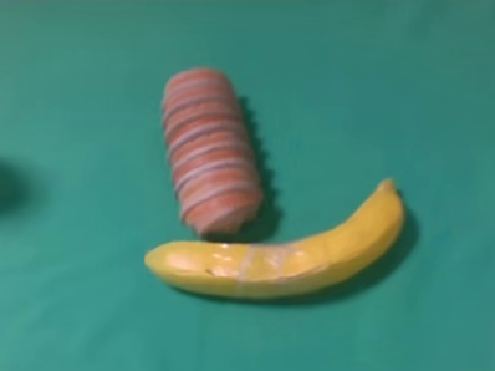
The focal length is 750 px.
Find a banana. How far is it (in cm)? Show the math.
Position in the image: (319, 262)
Endpoints: (175, 286), (403, 219)
Apparent span = sqrt((403 - 175)^2 + (286 - 219)^2) = 238 px
Physical span ≈ 16.2 cm
Distance from the camera = focal length * physical span / apparent span = 750 * 16.2 / 238 = 51.1 cm
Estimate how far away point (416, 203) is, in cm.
53.8
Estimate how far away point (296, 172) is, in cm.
57.0
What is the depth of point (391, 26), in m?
0.622
